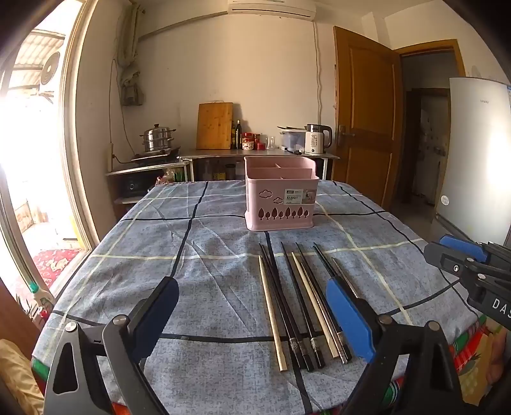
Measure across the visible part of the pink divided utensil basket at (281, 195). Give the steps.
Real span ≈ 14.6 cm
Opposite edges: (246, 193), (316, 193)
Span in pixels = 316 − 246 = 70 px
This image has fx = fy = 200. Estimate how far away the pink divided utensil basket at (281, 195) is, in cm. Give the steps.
Distance from the camera = focal length × real span ÷ span in pixels = 200 × 14.6 ÷ 70 = 41.7 cm
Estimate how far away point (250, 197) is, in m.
0.386
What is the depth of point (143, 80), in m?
1.281
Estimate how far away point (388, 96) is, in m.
1.185
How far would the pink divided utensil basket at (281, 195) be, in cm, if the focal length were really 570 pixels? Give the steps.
Distance from the camera = focal length × real span ÷ span in pixels = 570 × 14.6 ÷ 70 = 118.9 cm
